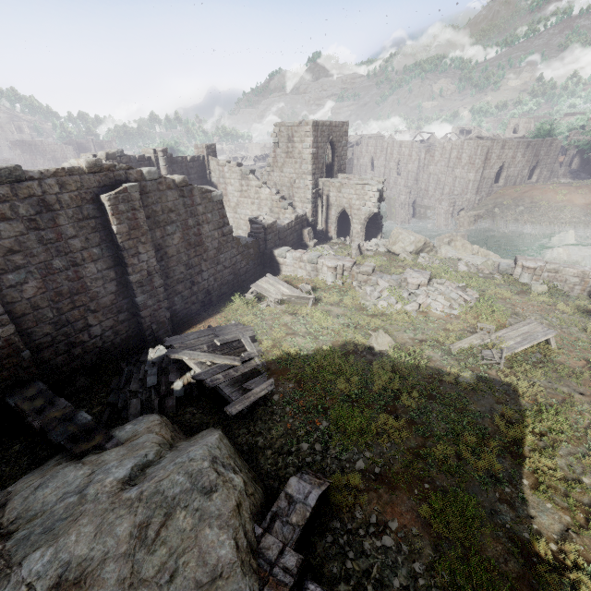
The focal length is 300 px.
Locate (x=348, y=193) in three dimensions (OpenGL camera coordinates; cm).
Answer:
(461, 885, -2564)

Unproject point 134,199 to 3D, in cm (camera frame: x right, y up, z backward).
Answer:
(-602, 357, -1105)

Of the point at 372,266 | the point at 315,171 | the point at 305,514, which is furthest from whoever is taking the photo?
the point at 315,171

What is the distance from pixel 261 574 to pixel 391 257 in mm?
19899

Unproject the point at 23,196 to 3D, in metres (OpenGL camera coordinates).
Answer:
(-7.92, 2.89, -8.60)

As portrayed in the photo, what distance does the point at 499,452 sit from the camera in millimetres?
7652

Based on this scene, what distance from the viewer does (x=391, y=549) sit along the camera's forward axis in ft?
19.7

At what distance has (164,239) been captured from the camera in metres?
13.0

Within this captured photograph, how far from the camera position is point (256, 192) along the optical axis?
24.2m

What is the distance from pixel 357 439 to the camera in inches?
328

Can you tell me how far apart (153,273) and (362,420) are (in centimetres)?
994

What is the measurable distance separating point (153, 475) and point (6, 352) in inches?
269

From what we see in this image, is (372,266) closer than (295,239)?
Yes

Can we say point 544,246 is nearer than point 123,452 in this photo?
No

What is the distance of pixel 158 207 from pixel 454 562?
14209mm

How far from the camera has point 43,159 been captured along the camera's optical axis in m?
67.4

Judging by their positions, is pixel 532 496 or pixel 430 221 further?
pixel 430 221

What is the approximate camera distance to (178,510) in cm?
542

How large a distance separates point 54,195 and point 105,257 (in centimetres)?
251

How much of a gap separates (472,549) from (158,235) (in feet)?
45.4

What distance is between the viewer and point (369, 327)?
1326 centimetres

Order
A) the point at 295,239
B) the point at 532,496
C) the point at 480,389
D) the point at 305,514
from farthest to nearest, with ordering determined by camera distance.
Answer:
the point at 295,239, the point at 480,389, the point at 532,496, the point at 305,514

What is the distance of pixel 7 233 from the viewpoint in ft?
27.8
